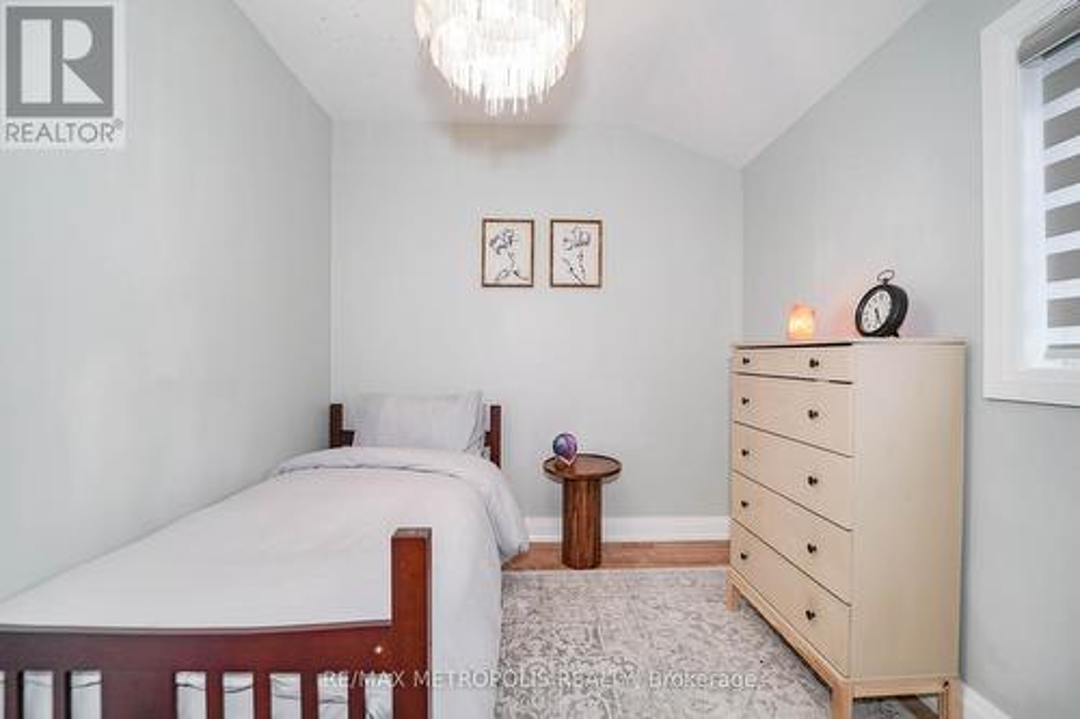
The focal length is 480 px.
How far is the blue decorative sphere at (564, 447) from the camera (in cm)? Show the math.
Endpoints: (566, 432), (566, 465)
Physical size ≈ 18.8 cm
Size in pixels = 465 − 432 = 33 px
Depth = focal length × physical size / size in pixels = 480 × 18.8 / 33 = 273.5 cm
